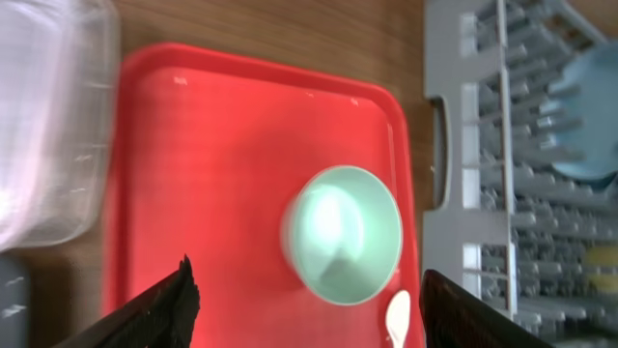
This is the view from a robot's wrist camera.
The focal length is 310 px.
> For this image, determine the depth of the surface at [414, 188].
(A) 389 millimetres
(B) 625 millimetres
A
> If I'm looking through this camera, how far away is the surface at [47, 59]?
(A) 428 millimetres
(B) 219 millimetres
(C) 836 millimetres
B
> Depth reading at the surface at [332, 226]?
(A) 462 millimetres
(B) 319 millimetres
B
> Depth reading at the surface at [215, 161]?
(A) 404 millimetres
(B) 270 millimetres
B
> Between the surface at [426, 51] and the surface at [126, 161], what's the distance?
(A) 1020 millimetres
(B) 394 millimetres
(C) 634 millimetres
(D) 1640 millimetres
B
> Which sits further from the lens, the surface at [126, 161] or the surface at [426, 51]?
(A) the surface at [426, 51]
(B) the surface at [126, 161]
A
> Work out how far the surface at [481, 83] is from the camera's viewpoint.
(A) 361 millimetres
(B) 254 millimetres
A
